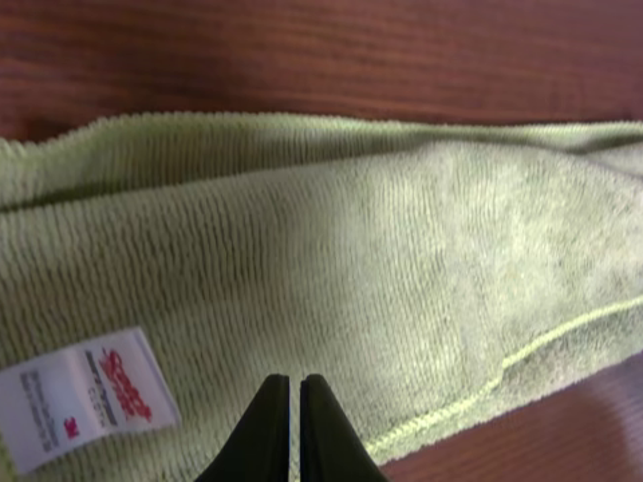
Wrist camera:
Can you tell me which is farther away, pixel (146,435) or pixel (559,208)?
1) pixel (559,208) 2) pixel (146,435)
1
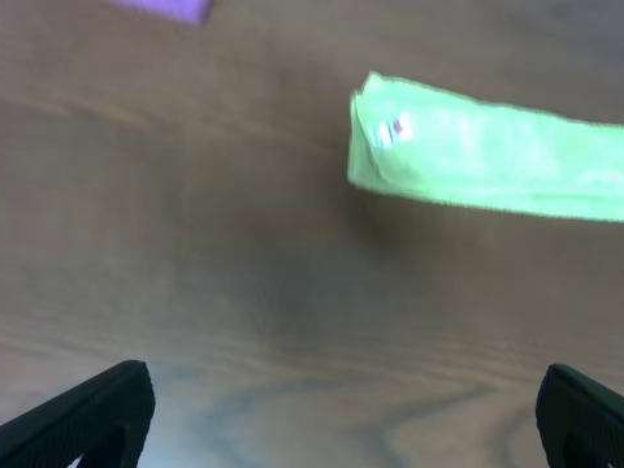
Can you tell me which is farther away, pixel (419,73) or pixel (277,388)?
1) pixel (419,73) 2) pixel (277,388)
1
